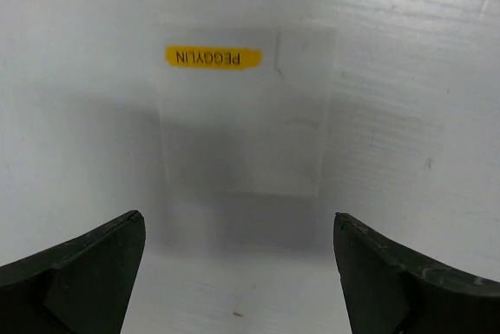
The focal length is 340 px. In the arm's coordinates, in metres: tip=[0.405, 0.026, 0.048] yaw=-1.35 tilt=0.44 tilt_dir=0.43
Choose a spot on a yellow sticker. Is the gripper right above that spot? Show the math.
Yellow sticker: at (213, 56)
Going straight down, the gripper lands at: (246, 185)
Offset right in the image ≈ -0.013 m
Offset up in the image ≈ 0.064 m
Image right, in the arm's axes = (cos(yaw), sin(yaw)) = (cos(-1.35), sin(-1.35)) = (0.219, -0.976)
Image up, in the arm's axes = (-sin(yaw), cos(yaw)) = (0.976, 0.219)
Move = offset right × image right + offset up × image up = -0.013 × (0.219, -0.976) + 0.064 × (0.976, 0.219) = (0.060, 0.027) m
New position = tip + move = (0.405, 0.026) + (0.060, 0.027) = (0.465, 0.053) m
Distance to move = √(0.060² + 0.027²) = 0.066 m
Lined up (within 0.02 m)? 0.066 ≥ 0.02, so no
